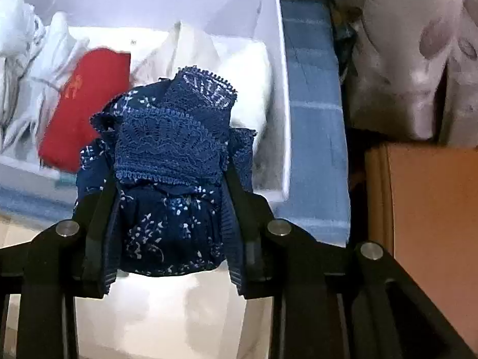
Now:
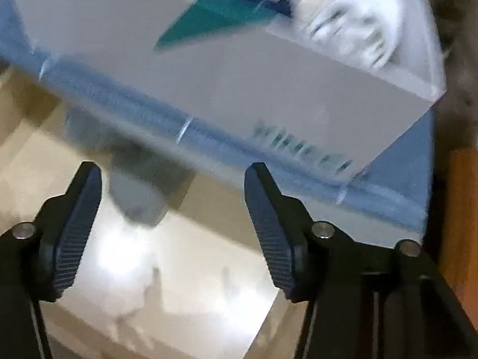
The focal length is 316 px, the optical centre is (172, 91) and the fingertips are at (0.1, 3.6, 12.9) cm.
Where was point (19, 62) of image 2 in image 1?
out of view
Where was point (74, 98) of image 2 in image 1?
[20, 216]
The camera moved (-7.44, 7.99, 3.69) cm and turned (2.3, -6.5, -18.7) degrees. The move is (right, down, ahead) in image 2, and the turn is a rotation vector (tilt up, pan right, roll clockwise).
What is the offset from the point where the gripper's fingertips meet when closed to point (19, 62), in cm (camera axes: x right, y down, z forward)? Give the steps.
Match in image 1: out of view, so can't triangulate
Depth ≈ 26.3 cm
Right of the camera ≈ -14.0 cm
Down from the camera ≈ -2.6 cm
From the fingertips = (right, down, depth) - fingertips = (-14.0, -2.6, 26.3) - (0.1, 3.6, 12.9) = (-14.1, -6.2, 13.4) cm
Is that point where the fingertips would close? no
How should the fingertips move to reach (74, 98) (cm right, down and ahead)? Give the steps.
Match in image 1: (20, 216)
Lens distortion: too large to triangulate
Depth ≈ 25.0 cm
Right of the camera ≈ -8.0 cm
Down from the camera ≈ 0.6 cm
From the fingertips = (right, down, depth) - fingertips = (-8.0, 0.6, 25.0) - (0.1, 3.6, 12.9) = (-8.1, -3.0, 12.1) cm
Is that point where the fingertips would close? no
